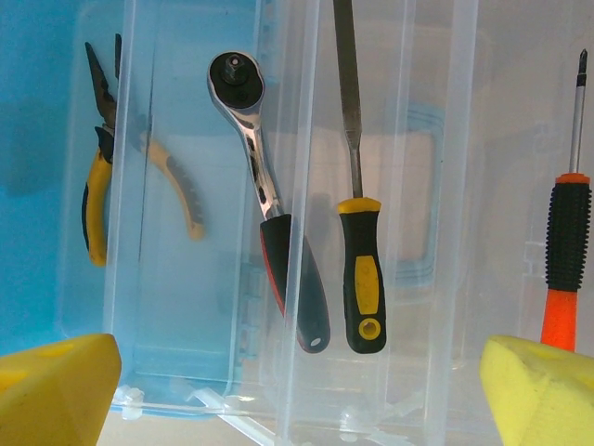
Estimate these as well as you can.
<question>If the camera were focused on the orange-black screwdriver located at [567, 246], would switching to the pliers located at [97, 181] mean focusing nearer?
A) no
B) yes</question>
<answer>A</answer>
<question>If the gripper visits the pliers located at [97, 181] and then comes home, is the homeward part of the trip rightward as seen from the wrist camera?
A) no
B) yes</question>
<answer>B</answer>
<question>If a hook dragged the pliers located at [97, 181] horizontally until it lined up with the picture's centre, would it move right or left?
A) left
B) right</question>
<answer>B</answer>
<question>A robot ignoring depth compares the image sizes of the yellow-black file located at [358, 232] and the pliers located at [97, 181]. Would it underestimate or overestimate the true size of the pliers located at [97, 181] relative to the yellow-black file located at [358, 232]?
A) overestimate
B) underestimate</question>
<answer>B</answer>
<question>If the yellow-black file located at [358, 232] were shoved sideways into the ratchet located at [264, 195], which side of the yellow-black file located at [358, 232] would take the hit, right or left, as the camera sees it?
A) right
B) left</question>
<answer>B</answer>
<question>Does nudging the ratchet located at [264, 195] on its left side, as the camera sees it, move it farther or closer, relative to the yellow-black file located at [358, 232]?
A) closer
B) farther</question>
<answer>A</answer>
